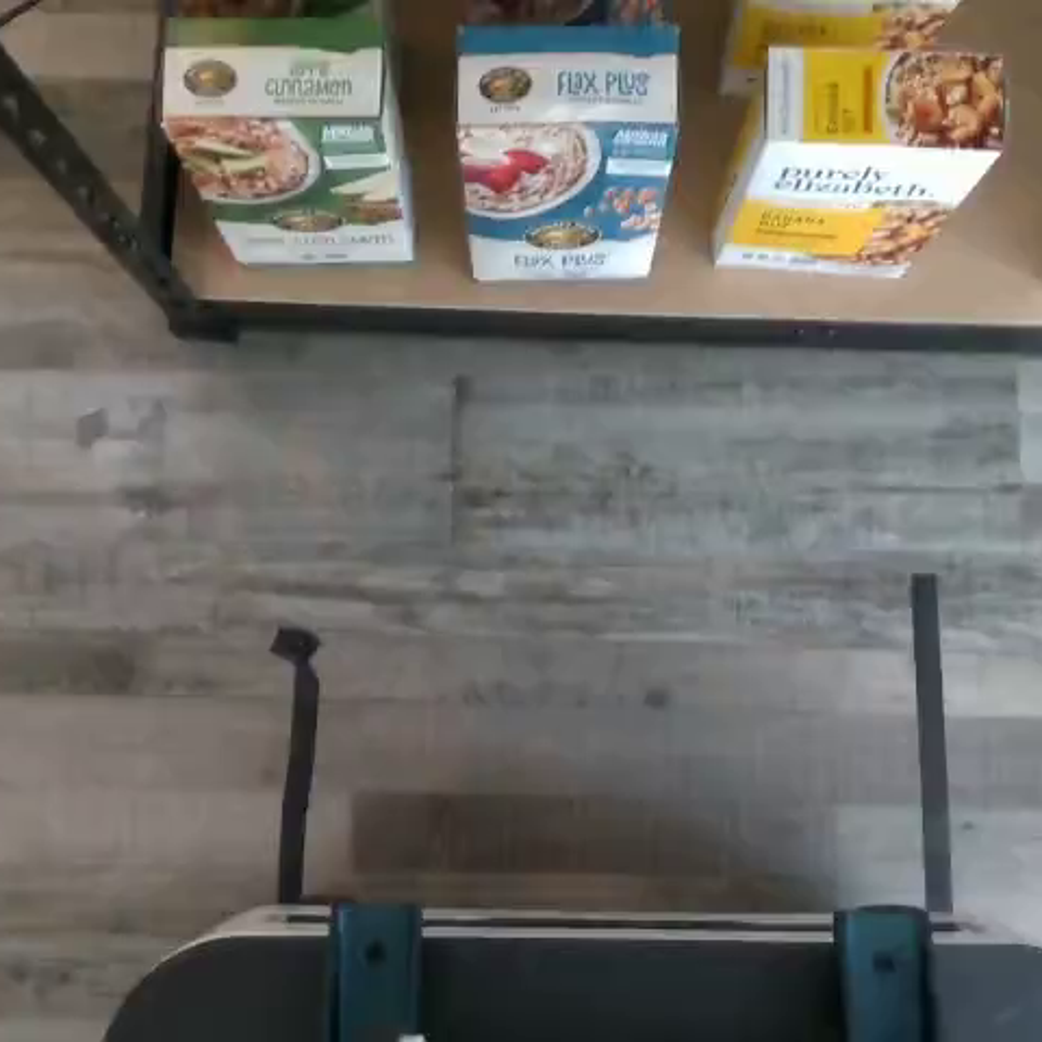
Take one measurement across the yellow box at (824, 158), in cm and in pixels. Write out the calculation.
True size ~ 14.7 cm
Edges: (733, 152), (987, 169)
Apparent size = sqrt((987 - 733)**2 + (169 - 152)**2) = 255 px
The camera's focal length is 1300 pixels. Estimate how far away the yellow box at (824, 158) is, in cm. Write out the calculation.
Depth = focal length * true size / apparent size = 1300 * 14.7 / 255 = 74.9 cm
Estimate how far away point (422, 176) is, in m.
0.938
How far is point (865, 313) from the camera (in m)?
0.920
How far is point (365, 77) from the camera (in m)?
0.735
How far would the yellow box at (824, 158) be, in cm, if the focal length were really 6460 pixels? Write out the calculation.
Depth = focal length * true size / apparent size = 6460 * 14.7 / 255 = 372.4 cm
